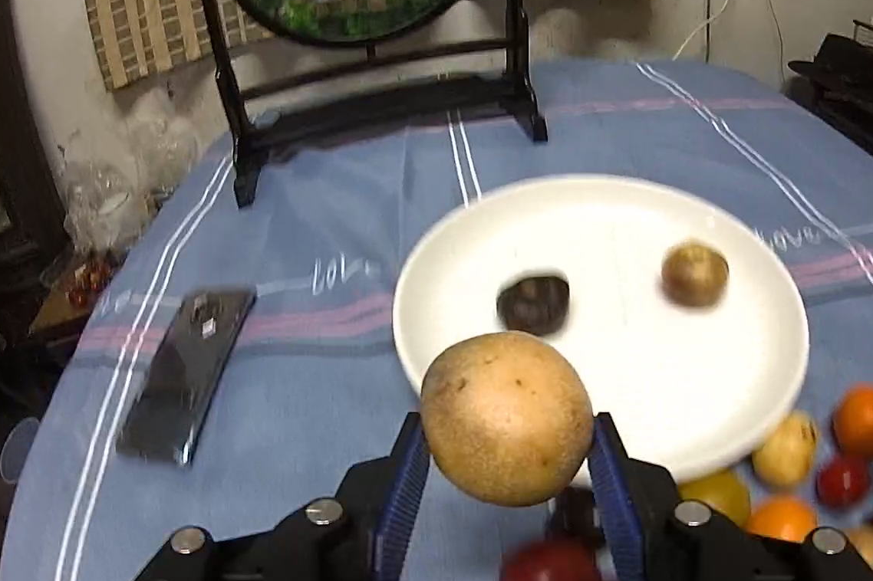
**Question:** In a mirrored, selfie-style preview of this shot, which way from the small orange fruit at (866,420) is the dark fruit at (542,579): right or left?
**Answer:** right

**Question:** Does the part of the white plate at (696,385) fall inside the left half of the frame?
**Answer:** no

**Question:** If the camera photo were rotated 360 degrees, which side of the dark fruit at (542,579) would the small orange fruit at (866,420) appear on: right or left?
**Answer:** right

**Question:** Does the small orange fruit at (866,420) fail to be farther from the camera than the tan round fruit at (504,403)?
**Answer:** no

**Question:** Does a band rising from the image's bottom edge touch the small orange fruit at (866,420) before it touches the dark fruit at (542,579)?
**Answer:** no

